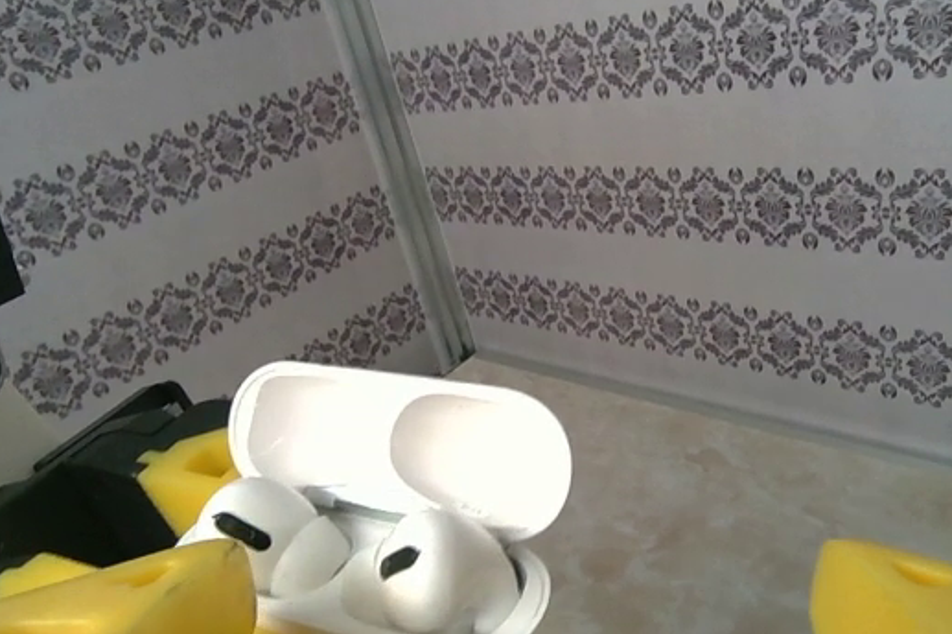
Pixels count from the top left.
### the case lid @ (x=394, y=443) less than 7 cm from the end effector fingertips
Yep.

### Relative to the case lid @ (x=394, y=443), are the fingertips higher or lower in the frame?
Lower.

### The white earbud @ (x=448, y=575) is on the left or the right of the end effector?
left

